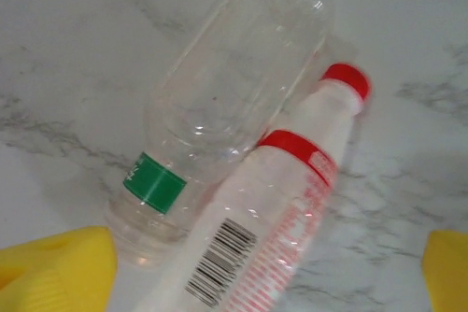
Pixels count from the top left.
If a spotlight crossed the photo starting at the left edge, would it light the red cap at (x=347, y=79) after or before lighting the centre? after
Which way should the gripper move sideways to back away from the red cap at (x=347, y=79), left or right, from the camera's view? left
